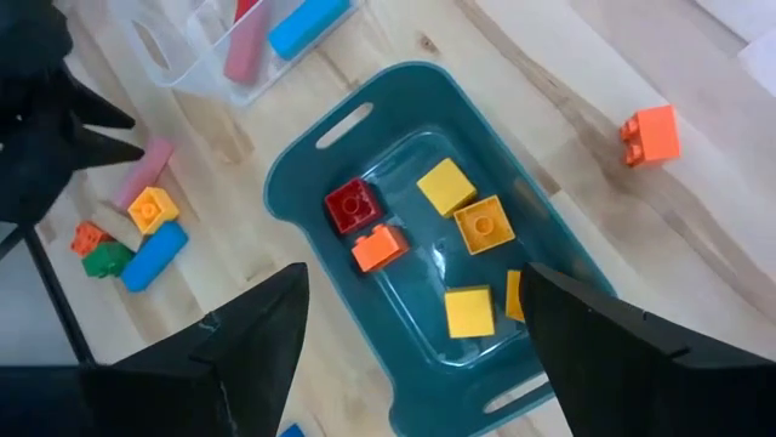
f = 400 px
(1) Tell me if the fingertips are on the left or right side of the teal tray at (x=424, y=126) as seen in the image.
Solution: left
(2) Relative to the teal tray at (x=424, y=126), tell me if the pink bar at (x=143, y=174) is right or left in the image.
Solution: left
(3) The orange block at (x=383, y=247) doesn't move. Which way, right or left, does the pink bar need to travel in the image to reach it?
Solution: right
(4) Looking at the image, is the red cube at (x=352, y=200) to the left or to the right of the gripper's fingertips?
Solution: left
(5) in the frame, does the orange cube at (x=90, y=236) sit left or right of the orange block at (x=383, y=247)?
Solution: left
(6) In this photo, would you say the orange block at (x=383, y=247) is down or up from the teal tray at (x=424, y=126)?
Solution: down
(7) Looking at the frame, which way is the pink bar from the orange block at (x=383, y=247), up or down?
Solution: up
